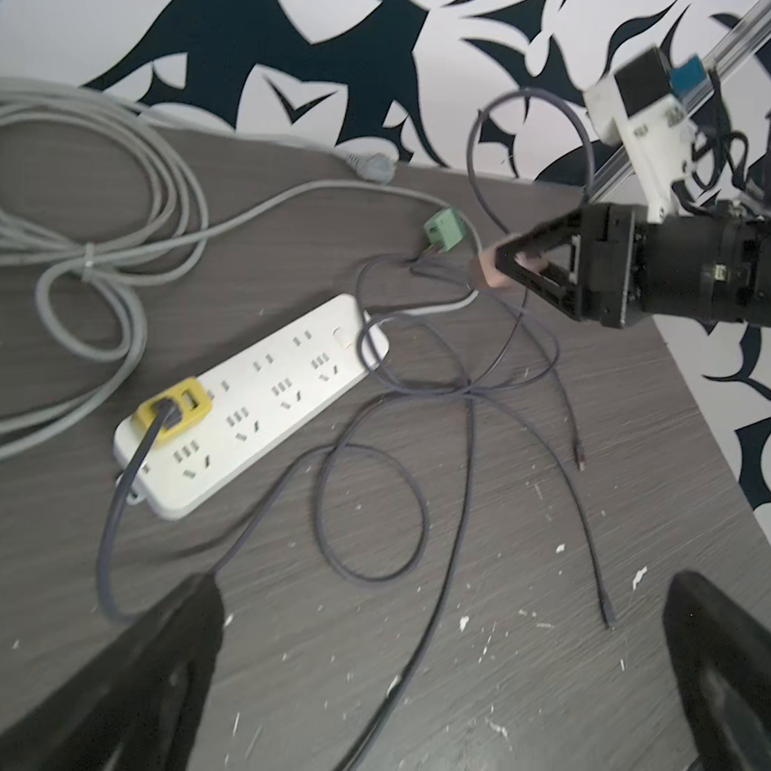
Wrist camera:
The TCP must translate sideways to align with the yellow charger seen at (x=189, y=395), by 16 cm left.
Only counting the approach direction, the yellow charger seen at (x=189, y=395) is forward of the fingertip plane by 20 cm.
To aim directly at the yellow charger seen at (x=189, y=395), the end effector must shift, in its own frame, down.
